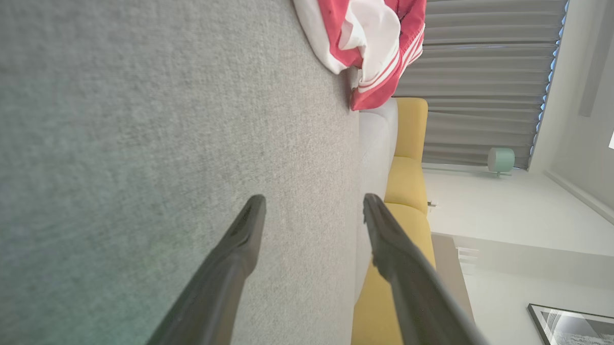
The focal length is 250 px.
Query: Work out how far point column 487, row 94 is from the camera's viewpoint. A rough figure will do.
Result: Maybe 309cm.
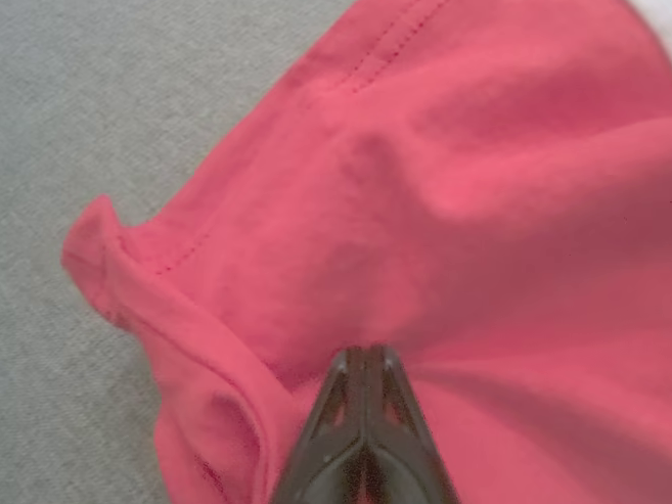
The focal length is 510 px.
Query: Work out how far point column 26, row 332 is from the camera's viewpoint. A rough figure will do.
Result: Maybe 14cm.
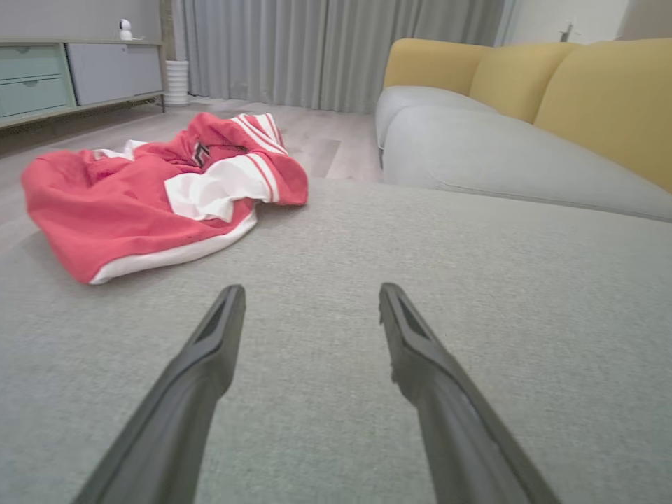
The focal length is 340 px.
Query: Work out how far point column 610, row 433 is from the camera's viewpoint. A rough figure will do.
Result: Maybe 18cm.
